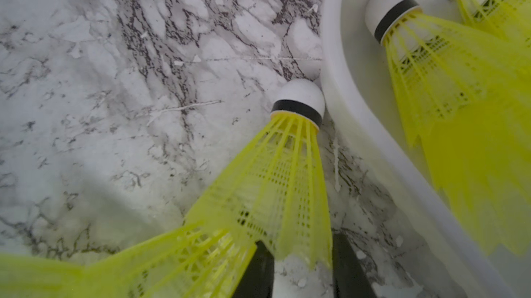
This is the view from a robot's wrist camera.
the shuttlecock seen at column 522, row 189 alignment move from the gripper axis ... 88 millimeters to the right; 19 millimeters up.
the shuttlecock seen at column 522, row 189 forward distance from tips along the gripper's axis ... 13 millimeters.
